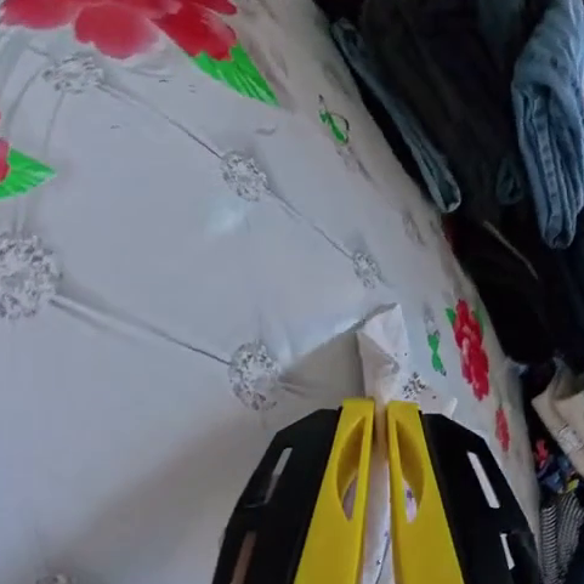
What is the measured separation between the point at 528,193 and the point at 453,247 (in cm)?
14.8

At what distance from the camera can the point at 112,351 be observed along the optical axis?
13.9cm

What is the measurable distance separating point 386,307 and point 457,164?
297mm

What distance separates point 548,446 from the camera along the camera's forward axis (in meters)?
0.602

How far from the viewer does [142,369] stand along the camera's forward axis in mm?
145

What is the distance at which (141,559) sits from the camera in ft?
0.346

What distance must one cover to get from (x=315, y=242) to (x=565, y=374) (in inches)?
27.46

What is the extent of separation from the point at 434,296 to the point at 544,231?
23.5cm

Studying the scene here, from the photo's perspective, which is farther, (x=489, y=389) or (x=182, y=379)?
(x=489, y=389)

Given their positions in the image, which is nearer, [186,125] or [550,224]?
[186,125]

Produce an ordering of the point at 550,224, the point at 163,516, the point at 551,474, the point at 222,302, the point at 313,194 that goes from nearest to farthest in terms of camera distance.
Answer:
the point at 163,516 → the point at 222,302 → the point at 313,194 → the point at 550,224 → the point at 551,474

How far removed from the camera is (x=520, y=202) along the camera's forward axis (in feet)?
1.508

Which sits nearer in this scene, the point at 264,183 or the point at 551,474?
the point at 264,183

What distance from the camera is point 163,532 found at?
0.385 feet

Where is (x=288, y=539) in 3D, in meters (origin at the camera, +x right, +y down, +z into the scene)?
(-0.004, 0.052, 0.062)

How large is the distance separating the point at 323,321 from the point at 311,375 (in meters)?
0.042

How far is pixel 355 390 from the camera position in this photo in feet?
0.779

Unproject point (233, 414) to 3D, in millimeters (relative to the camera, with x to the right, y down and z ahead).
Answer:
(-31, 59, 166)

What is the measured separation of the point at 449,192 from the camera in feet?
1.527

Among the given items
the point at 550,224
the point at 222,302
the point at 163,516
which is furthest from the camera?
the point at 550,224

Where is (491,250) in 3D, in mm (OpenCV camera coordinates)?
(316, -85, 509)

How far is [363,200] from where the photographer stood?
0.338 metres

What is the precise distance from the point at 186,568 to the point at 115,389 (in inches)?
3.21
